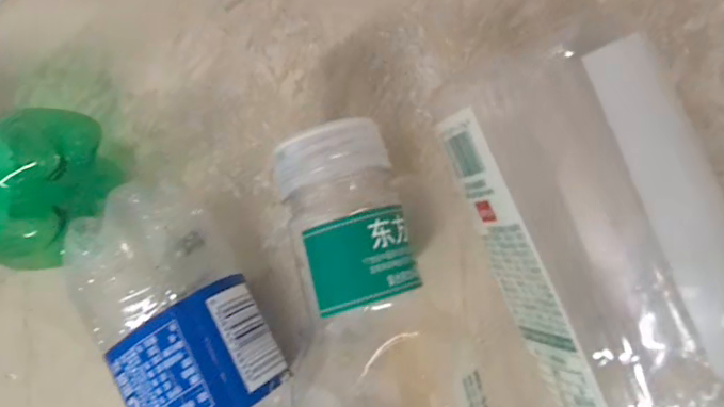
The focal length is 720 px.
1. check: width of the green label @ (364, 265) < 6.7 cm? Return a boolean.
true
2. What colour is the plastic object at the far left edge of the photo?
It is green.
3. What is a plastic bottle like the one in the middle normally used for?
It is normally used for holding a drink.
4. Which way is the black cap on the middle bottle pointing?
The cap on the middle bottle is whitish rather than black, and it points towards the top of the photo.
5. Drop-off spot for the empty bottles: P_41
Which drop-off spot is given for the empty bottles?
The empty bottles should go to P_41.
